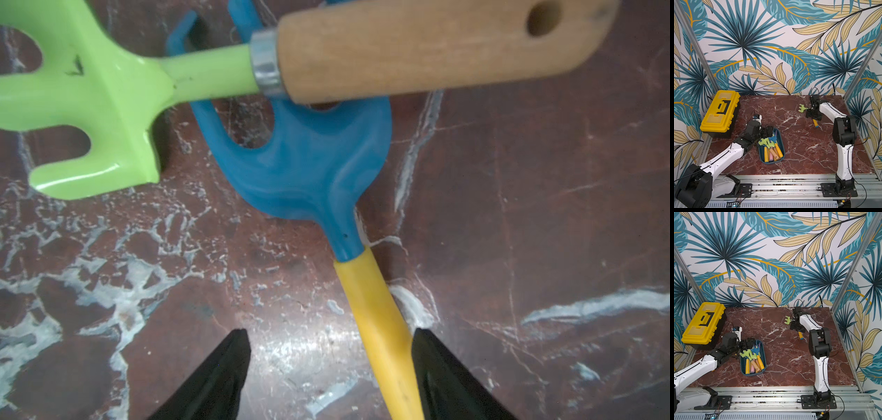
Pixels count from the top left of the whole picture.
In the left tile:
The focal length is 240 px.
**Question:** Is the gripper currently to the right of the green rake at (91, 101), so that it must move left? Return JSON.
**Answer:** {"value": true}

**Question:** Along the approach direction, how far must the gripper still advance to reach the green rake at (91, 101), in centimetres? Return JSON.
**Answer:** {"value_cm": 3.1}

